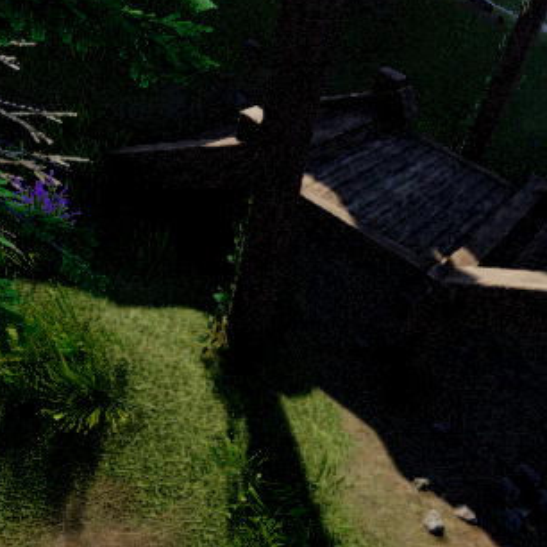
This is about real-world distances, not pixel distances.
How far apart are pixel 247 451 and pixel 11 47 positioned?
747 cm

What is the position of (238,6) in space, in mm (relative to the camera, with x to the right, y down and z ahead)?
(-543, -5144, 11496)

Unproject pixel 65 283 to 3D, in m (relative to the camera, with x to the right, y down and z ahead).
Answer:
(-2.13, 0.12, 6.62)

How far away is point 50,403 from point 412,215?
4287 millimetres

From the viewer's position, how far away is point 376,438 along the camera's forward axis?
19.1ft

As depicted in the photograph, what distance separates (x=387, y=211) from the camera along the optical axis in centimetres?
676

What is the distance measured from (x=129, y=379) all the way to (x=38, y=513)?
1.28 meters

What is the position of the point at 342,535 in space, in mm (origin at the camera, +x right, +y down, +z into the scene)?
(601, 2180, 4668)

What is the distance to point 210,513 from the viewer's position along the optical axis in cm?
484

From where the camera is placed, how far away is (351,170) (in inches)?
289

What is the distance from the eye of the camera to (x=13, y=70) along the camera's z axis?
9191 millimetres

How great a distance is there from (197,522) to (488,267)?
12.8 ft

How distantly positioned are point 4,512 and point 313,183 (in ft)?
14.6

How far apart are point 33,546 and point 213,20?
9.16 meters

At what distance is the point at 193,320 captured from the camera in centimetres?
653

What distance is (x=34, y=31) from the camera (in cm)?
291

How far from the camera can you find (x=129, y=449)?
17.3 feet

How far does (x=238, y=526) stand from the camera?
187 inches
